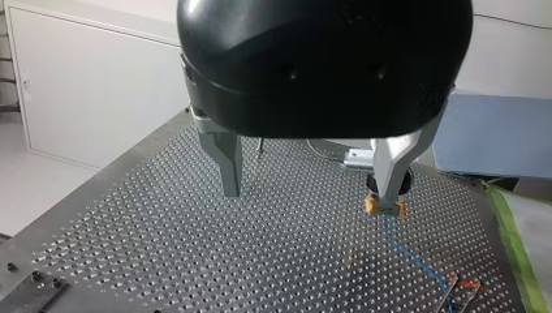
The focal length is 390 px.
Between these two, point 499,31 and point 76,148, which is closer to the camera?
point 499,31

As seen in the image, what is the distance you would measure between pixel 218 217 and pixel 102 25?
52.81 inches

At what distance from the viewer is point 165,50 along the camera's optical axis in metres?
1.654

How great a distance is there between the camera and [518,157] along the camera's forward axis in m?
1.056

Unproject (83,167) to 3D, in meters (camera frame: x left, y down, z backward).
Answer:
(1.021, -0.007, -2.064)

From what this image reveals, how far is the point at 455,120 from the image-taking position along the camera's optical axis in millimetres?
1222

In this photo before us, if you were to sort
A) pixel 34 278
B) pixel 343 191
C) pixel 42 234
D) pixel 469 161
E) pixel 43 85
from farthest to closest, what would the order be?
1. pixel 43 85
2. pixel 469 161
3. pixel 343 191
4. pixel 42 234
5. pixel 34 278

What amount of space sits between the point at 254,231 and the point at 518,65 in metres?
1.209

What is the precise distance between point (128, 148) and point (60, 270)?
1489 millimetres

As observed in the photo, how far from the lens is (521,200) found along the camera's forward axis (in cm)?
97.7

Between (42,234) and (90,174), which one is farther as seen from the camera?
(90,174)

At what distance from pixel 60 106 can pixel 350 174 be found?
159.9cm

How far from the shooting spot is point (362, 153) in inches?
22.74

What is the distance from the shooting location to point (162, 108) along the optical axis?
179.6cm

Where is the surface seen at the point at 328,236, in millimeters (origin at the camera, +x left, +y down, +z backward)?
(-88, 123, -717)

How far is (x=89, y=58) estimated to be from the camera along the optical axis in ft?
5.738

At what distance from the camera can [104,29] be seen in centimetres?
167.0

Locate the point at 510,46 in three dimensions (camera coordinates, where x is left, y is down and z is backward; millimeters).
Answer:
(-788, -418, -1356)

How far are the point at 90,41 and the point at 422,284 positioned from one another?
166.2cm

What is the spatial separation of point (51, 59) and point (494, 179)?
1.843 metres

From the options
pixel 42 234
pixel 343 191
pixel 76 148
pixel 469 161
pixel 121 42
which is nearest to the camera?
pixel 42 234

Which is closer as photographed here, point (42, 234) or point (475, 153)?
point (42, 234)

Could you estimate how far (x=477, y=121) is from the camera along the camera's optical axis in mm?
1207
